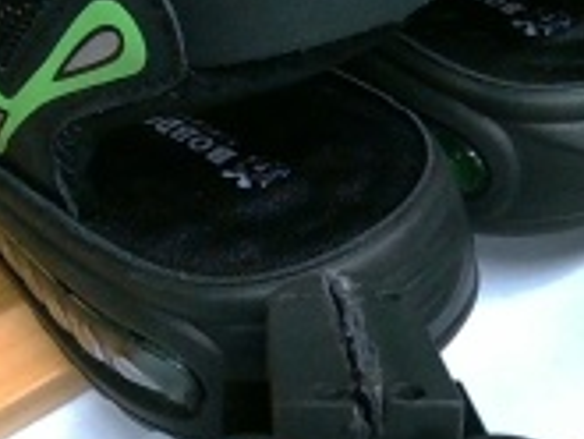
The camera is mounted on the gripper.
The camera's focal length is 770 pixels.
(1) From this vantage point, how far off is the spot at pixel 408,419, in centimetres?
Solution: Around 7.3 cm.
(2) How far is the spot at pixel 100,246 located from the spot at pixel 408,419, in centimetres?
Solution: Around 6.4 cm.
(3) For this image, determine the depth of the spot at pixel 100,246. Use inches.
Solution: Around 4.7 in.
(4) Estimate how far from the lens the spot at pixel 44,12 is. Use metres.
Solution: Around 0.114 m.
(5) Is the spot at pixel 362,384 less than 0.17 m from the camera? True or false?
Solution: True.
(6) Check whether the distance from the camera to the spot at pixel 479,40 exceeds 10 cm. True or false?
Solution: True.
